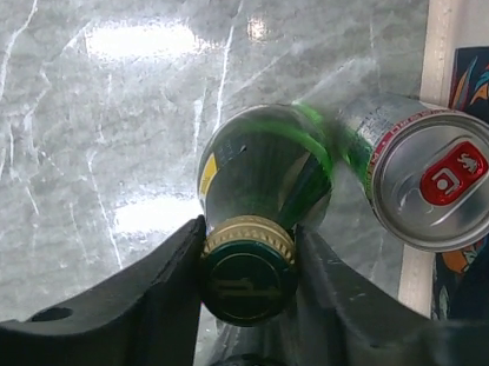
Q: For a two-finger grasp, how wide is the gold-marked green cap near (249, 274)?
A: Around 2.5 cm, I'd say.
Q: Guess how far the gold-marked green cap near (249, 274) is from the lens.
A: I'd estimate 11.8 cm.
